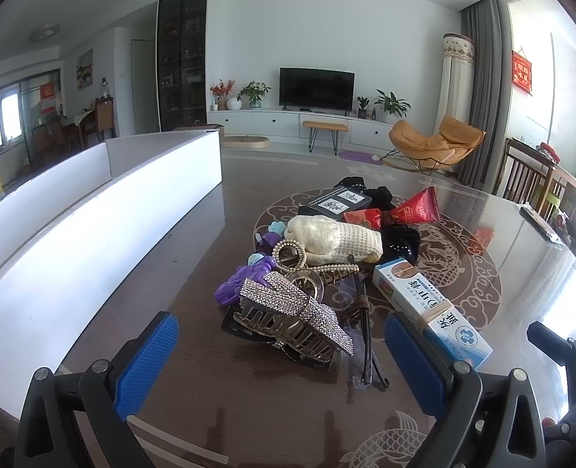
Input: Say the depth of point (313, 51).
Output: Around 2.35 meters.
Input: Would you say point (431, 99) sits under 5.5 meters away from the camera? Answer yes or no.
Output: yes
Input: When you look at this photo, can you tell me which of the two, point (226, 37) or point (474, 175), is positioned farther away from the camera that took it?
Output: The more distant is point (226, 37).
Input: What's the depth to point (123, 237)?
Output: About 0.22 meters from the camera.
